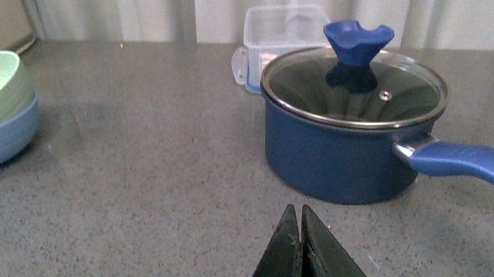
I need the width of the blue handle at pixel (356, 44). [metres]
approximately 0.046 metres
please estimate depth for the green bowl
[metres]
approximately 0.325 metres
